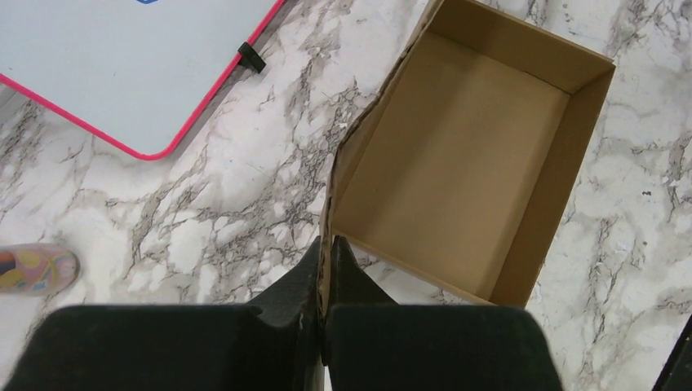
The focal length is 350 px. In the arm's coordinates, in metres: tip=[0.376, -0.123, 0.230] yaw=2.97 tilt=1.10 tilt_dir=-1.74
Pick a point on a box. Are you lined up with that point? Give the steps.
Box: at (462, 148)
Going straight down, the gripper lands at: (343, 266)
Error right in the image ≈ 0.126 m
Error up in the image ≈ 0.121 m
Image right, in the arm's axes = (cos(yaw), sin(yaw)) = (cos(2.97), sin(2.97)) = (-0.985, 0.171)
Image up, in the arm's axes = (-sin(yaw), cos(yaw)) = (-0.171, -0.985)
Move = error right × image right + error up × image up = 0.126 × (-0.985, 0.171) + 0.121 × (-0.171, -0.985) = (-0.145, -0.098) m
New position = tip + move = (0.376, -0.123) + (-0.145, -0.098) = (0.231, -0.221) m
Distance to move = √((-0.145)² + (-0.098)²) = 0.175 m
Lined up (within 0.02 m)? 0.175 ≥ 0.02, so no
